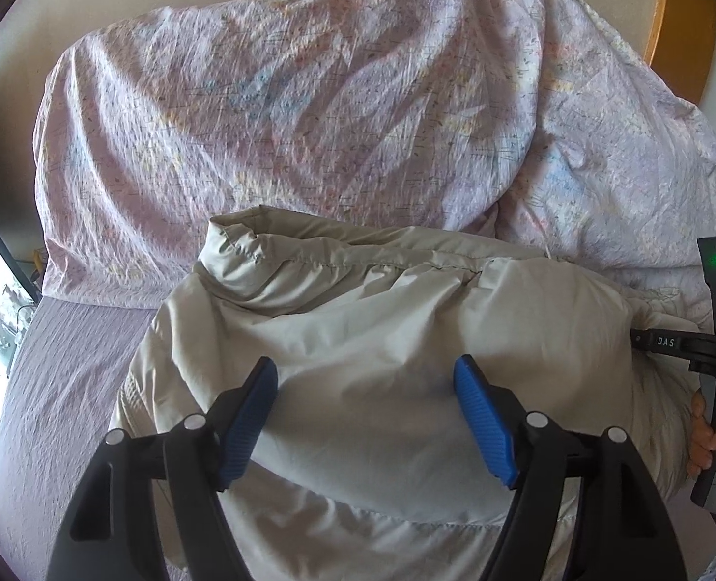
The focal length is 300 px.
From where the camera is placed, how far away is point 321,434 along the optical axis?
0.330 ft

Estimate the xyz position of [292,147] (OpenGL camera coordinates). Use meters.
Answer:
(-0.046, 0.099, -0.189)

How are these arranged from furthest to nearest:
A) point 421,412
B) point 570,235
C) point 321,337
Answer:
point 570,235 > point 321,337 > point 421,412

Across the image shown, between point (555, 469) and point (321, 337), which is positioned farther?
point (321, 337)

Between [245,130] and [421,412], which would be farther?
[245,130]

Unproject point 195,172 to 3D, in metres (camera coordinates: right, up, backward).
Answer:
(-0.125, 0.089, -0.194)

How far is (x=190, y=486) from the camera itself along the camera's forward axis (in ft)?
0.155

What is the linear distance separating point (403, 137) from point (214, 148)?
0.452 ft

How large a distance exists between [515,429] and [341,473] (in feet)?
0.210

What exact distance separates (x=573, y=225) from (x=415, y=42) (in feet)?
0.700

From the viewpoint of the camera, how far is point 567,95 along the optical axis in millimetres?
182

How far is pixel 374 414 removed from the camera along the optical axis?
0.103 m

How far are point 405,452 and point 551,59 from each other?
1.050 ft

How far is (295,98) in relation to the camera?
177 mm

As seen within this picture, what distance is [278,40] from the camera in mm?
152

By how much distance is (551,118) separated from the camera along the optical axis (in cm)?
20.0

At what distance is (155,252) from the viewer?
23.1 cm
